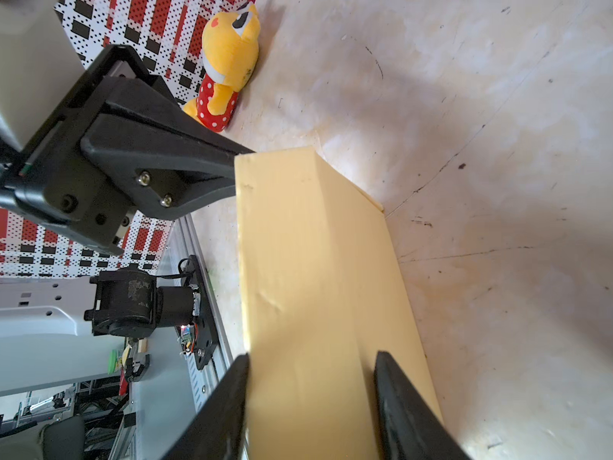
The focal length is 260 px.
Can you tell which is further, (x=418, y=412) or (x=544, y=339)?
(x=544, y=339)

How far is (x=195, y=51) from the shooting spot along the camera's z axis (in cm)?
52.8

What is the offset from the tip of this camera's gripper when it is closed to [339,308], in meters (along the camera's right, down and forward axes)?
(0.012, -0.021, 0.002)

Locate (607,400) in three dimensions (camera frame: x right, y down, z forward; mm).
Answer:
(129, 68, 110)

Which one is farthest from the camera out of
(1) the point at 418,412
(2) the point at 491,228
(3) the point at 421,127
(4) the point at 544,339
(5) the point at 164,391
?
(5) the point at 164,391

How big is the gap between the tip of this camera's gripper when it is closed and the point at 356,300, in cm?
3.1

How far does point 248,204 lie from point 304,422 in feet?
0.263

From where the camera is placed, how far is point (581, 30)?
13.0 centimetres

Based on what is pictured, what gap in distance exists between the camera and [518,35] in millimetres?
151

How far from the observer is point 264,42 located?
0.421 metres

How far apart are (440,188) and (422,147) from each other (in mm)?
34

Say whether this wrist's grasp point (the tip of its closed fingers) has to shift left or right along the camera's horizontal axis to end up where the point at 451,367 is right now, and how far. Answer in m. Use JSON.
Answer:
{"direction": "right", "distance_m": 0.088}

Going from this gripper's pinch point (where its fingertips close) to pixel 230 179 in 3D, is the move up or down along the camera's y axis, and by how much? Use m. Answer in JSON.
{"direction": "up", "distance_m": 0.076}

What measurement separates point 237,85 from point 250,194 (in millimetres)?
384

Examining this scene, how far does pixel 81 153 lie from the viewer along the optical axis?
11.9 cm

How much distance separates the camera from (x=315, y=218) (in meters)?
0.111

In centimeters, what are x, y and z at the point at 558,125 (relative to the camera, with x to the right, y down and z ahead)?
(13.3, -5.2, 13.2)

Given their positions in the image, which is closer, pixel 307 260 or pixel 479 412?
pixel 307 260

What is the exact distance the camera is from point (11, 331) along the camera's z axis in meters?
0.313

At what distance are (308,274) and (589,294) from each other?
131 millimetres

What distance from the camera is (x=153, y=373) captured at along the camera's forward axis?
0.638 metres

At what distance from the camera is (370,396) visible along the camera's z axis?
0.292 ft

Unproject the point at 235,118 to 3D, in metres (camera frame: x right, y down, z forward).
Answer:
(-0.129, -0.192, 0.468)

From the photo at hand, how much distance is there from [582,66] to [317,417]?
7.81 inches

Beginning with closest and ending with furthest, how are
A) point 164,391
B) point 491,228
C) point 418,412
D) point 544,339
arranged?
point 418,412 → point 544,339 → point 491,228 → point 164,391

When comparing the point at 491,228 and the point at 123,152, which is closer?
the point at 123,152

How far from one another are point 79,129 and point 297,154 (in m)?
0.101
